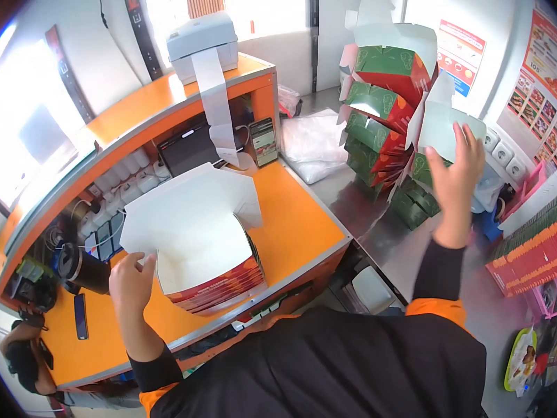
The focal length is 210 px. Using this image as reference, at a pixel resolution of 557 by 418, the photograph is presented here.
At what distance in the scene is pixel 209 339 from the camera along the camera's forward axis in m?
1.142

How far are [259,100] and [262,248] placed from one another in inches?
15.55

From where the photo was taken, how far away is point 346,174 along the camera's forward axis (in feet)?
2.346

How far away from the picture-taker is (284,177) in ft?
2.360

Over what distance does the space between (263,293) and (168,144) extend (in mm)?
524

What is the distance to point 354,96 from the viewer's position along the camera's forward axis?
0.377 m

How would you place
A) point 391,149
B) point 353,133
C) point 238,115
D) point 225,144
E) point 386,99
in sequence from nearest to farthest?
point 386,99, point 391,149, point 353,133, point 225,144, point 238,115

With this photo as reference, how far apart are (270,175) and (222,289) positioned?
0.434 metres

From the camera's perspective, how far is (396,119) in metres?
0.343

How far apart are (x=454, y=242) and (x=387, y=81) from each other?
303 mm

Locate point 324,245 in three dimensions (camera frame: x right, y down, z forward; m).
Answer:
(0.138, 0.110, 0.633)

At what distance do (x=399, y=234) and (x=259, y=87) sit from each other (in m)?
0.586

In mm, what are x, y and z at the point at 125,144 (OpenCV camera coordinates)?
(-360, -151, 392)

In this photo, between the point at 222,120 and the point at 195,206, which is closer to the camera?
the point at 195,206

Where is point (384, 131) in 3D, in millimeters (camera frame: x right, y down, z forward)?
(218, -161, 385)

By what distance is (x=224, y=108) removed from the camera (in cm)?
47.2

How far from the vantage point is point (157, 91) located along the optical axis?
574 millimetres

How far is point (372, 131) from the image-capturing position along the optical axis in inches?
16.09

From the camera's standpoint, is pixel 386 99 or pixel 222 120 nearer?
pixel 386 99

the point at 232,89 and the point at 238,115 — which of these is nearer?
the point at 232,89

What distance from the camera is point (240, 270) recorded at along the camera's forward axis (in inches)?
13.38

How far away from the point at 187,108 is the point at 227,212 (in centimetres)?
26.1

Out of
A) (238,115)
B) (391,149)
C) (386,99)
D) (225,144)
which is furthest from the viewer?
(238,115)
